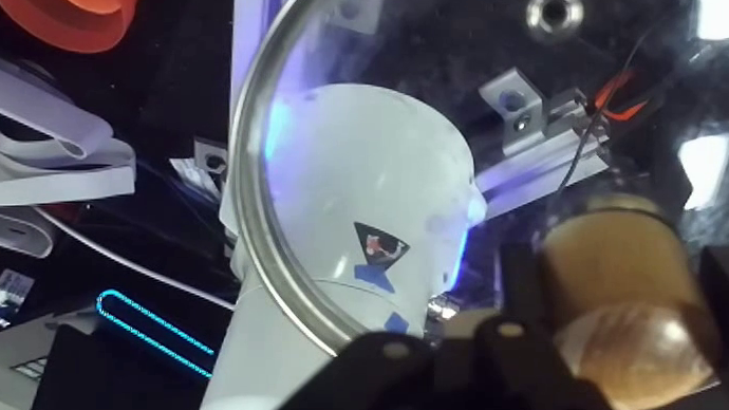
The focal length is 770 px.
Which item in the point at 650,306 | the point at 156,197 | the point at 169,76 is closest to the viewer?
the point at 650,306

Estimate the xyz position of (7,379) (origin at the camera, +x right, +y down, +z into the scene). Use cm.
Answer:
(-34.5, 17.2, 82.9)

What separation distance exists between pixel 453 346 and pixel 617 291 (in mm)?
38

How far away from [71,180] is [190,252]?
4.33 inches

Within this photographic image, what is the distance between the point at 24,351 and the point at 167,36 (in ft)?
1.188

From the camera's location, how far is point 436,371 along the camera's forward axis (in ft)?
0.400

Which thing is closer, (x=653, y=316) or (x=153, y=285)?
(x=653, y=316)

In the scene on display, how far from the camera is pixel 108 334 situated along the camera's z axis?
685 mm

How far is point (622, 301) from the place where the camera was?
0.464 feet

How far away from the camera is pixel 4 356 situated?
78.5 cm

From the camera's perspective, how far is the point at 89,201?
664mm

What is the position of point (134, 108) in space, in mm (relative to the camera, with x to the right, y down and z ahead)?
(-174, -75, 634)

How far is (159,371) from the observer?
70.0 cm

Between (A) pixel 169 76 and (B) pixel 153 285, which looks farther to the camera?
(B) pixel 153 285

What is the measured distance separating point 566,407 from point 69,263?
2.233 ft

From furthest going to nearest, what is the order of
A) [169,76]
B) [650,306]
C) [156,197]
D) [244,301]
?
[156,197]
[169,76]
[244,301]
[650,306]

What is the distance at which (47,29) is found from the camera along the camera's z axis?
49.3 cm

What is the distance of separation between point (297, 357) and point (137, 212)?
1.012ft

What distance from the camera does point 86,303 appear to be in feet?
2.222

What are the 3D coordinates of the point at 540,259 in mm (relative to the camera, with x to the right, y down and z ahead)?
(38, 12, 165)

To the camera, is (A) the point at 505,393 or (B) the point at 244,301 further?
(B) the point at 244,301

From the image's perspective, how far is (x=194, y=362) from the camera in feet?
2.294

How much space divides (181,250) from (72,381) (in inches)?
5.07
